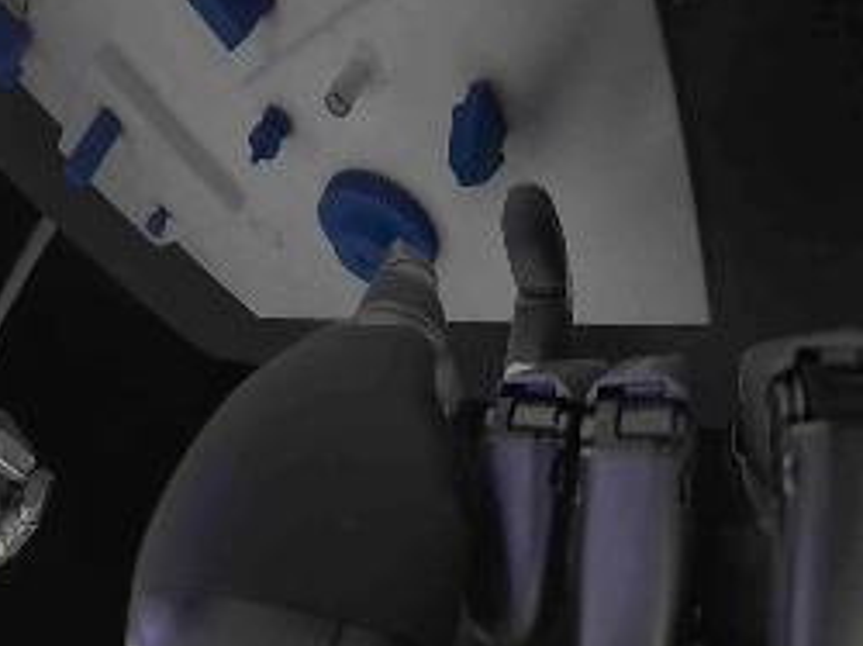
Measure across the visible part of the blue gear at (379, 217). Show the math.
Real span ≈ 4.3 cm
Opposite edges: (329, 237), (416, 204)
Span in the image = √((416 - 329)² + (237 - 204)²) = 93 px
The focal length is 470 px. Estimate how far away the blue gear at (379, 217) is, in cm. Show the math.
Distance from the camera = focal length × real span / span in the image = 470 × 4.3 / 93 = 21.7 cm
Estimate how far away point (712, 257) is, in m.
0.17
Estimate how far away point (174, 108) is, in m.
0.21
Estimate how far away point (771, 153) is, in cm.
12.7
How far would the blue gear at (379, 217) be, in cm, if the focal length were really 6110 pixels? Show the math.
Distance from the camera = focal length × real span / span in the image = 6110 × 4.3 / 93 = 282.5 cm
